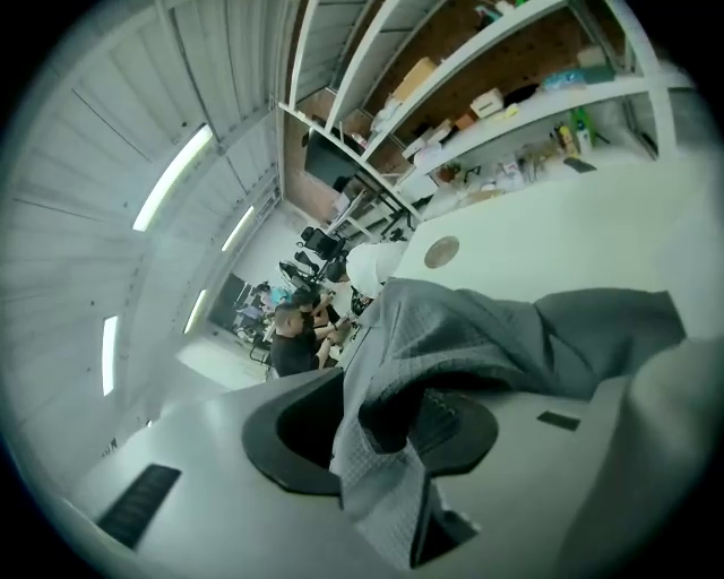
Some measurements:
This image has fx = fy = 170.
Q: What's the camera depth reading for the spot at [333, 146]?
A: In camera coordinates, the spot at [333, 146] has a depth of 1.65 metres.
Q: Where along the depth axis is the spot at [339, 150], counting from the camera?
A: Seen from the camera, the spot at [339, 150] lies at a depth of 1.68 metres.
Q: Distance between the spot at [427, 140] and the spot at [333, 146] please
A: In the real scene, the spot at [427, 140] and the spot at [333, 146] are separated by 1.10 metres, point to point.
